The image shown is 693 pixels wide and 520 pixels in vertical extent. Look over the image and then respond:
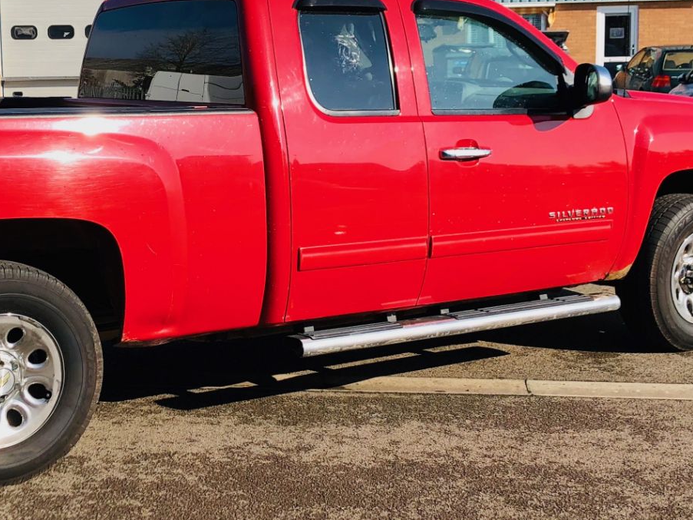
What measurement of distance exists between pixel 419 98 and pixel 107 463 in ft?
6.84

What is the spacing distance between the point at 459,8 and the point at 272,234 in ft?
5.15

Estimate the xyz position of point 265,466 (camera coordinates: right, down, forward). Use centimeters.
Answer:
(-32, 80, 454)

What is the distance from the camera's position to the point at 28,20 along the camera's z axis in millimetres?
29230

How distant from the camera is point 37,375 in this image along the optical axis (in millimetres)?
4233

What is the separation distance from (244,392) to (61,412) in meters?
1.41

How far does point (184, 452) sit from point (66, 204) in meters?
1.17

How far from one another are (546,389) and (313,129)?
1.81 meters

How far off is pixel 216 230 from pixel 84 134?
0.69 m

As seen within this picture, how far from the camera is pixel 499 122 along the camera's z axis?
17.9ft

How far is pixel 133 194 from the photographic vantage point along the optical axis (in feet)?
14.1

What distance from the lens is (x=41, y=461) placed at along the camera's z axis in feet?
13.9

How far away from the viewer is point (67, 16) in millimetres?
29273

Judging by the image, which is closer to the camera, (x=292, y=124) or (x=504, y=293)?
(x=292, y=124)

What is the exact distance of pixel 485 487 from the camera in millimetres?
4390

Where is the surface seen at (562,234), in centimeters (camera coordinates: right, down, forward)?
(102, -13, 572)

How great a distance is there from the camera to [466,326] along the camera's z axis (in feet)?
17.5

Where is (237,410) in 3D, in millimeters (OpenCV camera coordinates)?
(-494, 678, 5263)

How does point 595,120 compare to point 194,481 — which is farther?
point 595,120

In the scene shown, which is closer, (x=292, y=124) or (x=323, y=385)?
(x=292, y=124)

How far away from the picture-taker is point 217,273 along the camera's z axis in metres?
4.63
